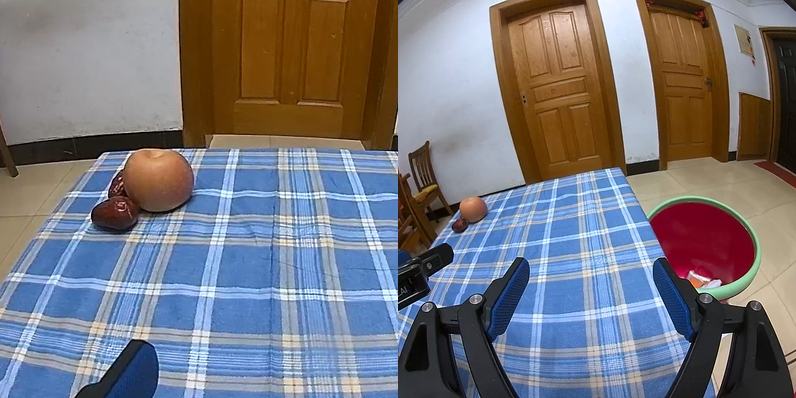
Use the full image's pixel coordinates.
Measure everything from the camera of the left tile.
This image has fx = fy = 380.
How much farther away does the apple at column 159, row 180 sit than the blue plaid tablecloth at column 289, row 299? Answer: Approximately 9.9 cm.
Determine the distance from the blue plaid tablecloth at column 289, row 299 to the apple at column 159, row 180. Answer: Approximately 17.7 cm.
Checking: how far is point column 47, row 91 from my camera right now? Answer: Approximately 174.5 cm.
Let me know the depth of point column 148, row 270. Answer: Approximately 33.7 cm.
